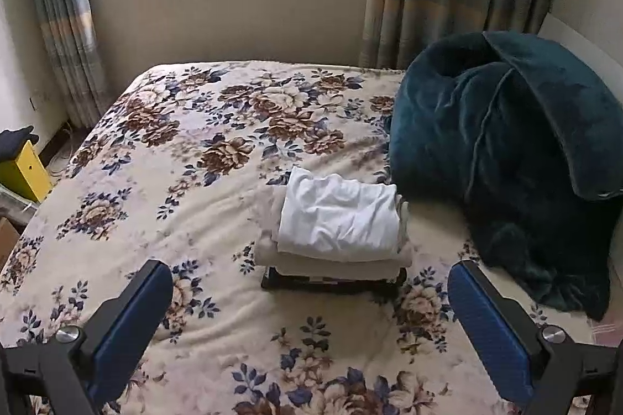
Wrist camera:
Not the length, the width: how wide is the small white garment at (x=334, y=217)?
20.1 centimeters or so.
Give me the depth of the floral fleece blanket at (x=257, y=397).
Its depth is about 47.6 centimeters.
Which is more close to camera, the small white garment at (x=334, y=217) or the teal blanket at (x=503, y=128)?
The nearer one is the small white garment.
